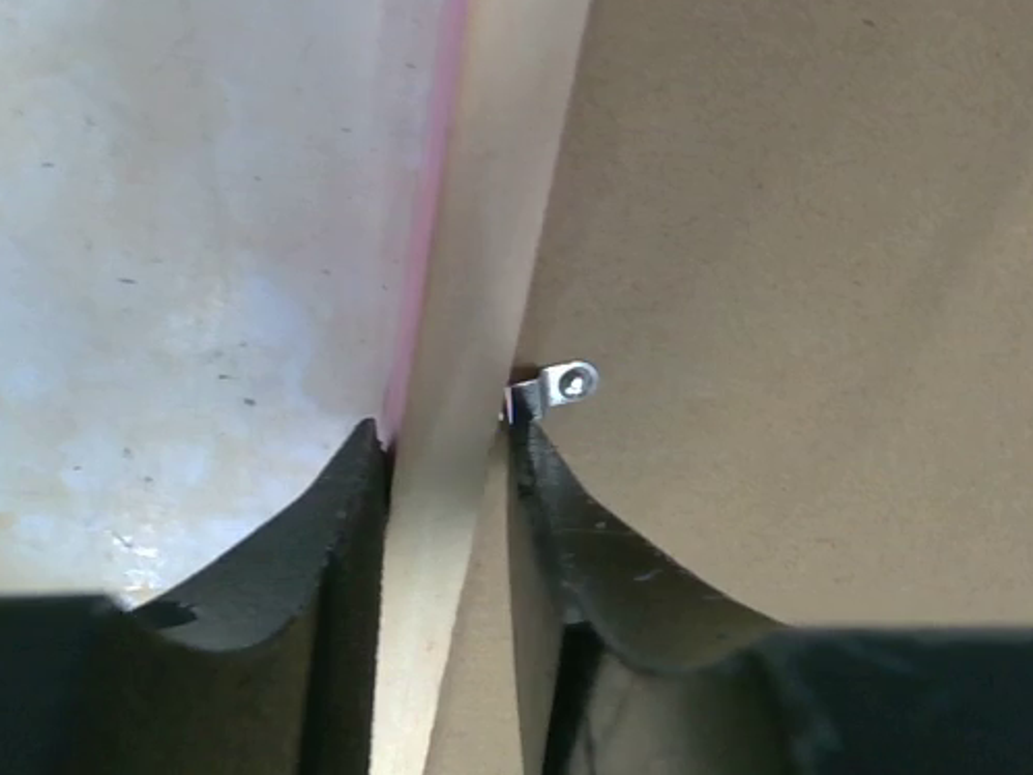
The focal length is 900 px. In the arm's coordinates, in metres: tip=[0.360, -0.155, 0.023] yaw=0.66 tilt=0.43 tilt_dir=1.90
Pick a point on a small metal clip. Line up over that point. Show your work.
Small metal clip: at (566, 382)
Going straight down, the gripper lands at: (448, 441)
Error right in the image: about 0.021 m
Error up in the image: about 0.008 m
Image right, in the arm's axes = (cos(yaw), sin(yaw)) = (cos(0.66), sin(0.66)) = (0.790, 0.613)
Image up, in the arm's axes = (-sin(yaw), cos(yaw)) = (-0.613, 0.790)
Move = error right * image right + error up * image up = 0.021 * (0.790, 0.613) + 0.008 * (-0.613, 0.790) = (0.012, 0.019) m
Target = tip + move = (0.360, -0.155) + (0.012, 0.019) = (0.372, -0.136) m
Distance to move = sqrt(0.012^2 + 0.019^2) = 0.022 m
Already lined up (within 0.02 m)? 0.022 >= 0.02, so no
